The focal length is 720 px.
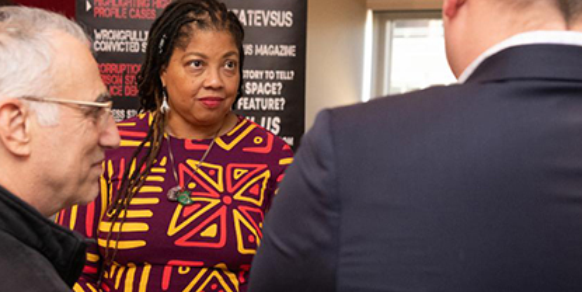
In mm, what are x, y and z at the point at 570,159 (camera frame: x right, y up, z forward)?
(300, -14, 769)

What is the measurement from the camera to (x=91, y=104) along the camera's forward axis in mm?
1128

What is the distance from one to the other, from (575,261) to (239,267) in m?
1.23

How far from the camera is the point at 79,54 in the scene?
1.12 metres

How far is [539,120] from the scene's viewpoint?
2.52ft

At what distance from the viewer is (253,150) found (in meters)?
2.09

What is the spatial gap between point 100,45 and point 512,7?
2932mm

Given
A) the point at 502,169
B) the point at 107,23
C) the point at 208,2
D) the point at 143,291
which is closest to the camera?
the point at 502,169

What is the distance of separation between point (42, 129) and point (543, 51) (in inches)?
27.7

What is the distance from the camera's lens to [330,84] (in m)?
5.46

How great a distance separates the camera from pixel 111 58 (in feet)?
11.4

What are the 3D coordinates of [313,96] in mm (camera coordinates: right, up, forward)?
(162, 359, 5159)

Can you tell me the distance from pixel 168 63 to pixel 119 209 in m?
0.52

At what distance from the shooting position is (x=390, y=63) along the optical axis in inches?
244

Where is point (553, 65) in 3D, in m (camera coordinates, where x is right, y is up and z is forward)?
(0.29, 0.09, 0.80)

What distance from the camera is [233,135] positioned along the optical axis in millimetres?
2125

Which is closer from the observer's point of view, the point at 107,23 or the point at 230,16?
the point at 230,16

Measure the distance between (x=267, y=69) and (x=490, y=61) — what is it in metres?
2.78

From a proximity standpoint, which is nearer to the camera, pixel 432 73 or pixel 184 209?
pixel 184 209

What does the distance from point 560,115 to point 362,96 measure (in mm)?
5349

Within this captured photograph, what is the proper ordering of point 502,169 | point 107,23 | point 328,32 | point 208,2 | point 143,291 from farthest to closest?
point 328,32 > point 107,23 > point 208,2 > point 143,291 > point 502,169

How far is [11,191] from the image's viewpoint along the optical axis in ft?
3.40

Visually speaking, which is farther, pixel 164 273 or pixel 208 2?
pixel 208 2
